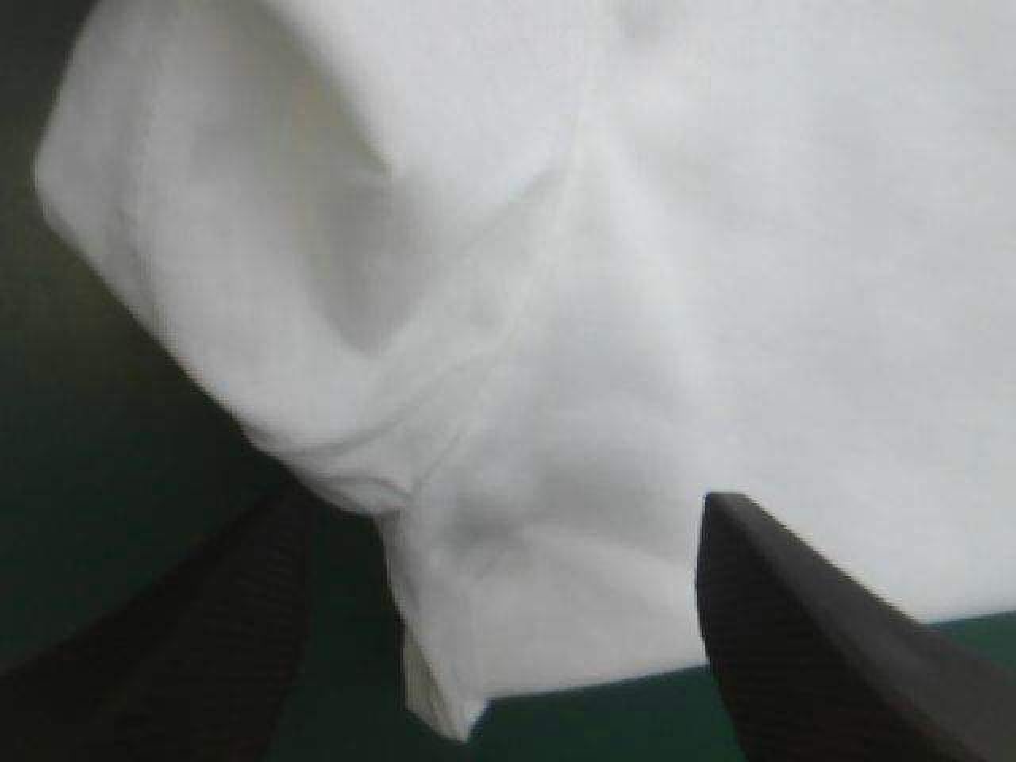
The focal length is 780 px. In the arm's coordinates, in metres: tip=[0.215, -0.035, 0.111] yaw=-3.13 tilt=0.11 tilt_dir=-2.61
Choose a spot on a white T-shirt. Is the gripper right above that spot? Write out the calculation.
White T-shirt: at (537, 270)
Going straight down, the gripper lands at: (493, 455)
Gap right in the picture ≈ 0.009 m
Gap up in the picture ≈ 0.035 m
Picture right, in the arm's axes = (cos(yaw), sin(yaw)) = (cos(-3.13), sin(-3.13)) = (-1.000, -0.012)
Picture up, in the arm's axes = (-sin(yaw), cos(yaw)) = (0.012, -1.000)
Move = gap right × picture right + gap up × picture up = 0.009 × (-1.000, -0.012) + 0.035 × (0.012, -1.000) = (-0.009, -0.035) m
Target = tip + move = (0.215, -0.035) + (-0.009, -0.035) = (0.206, -0.070) m
Distance to move = √((-0.009)² + (-0.035)²) = 0.036 m
Lined up (within 0.02 m)? 0.036 ≥ 0.02, so no
